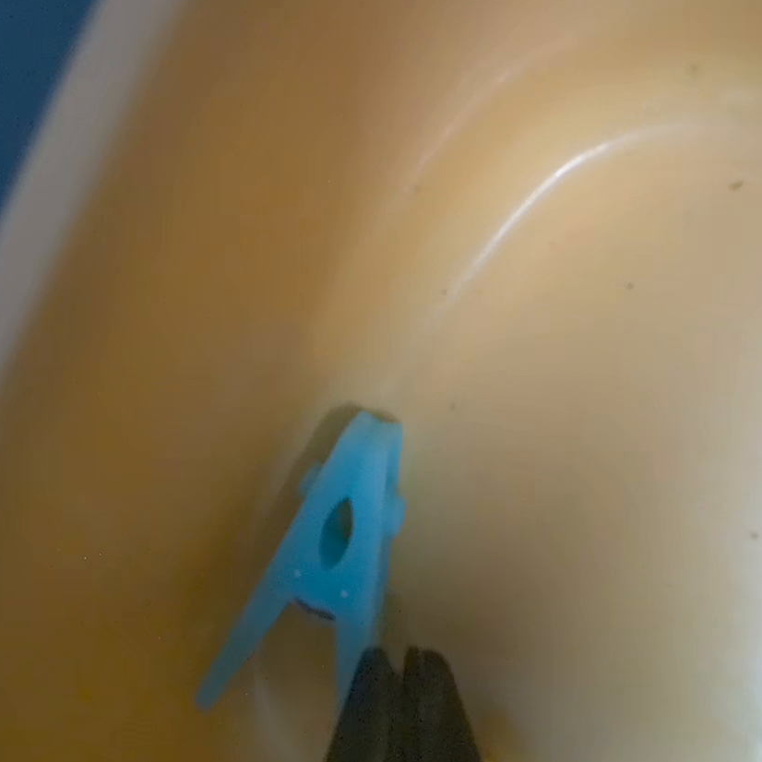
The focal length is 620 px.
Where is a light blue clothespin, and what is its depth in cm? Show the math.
Pixel: (327, 568)
Endpoints: (275, 554), (381, 606)
Size in pixels = √((381 − 275)² + (606 − 554)²) = 118 px
Real size ≈ 1.8 cm
Distance from the camera = focal length × real size ÷ size in pixels = 620 × 1.8 ÷ 118 = 9.5 cm
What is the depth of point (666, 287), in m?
0.082
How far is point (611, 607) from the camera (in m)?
0.091
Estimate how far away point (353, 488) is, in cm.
9.3
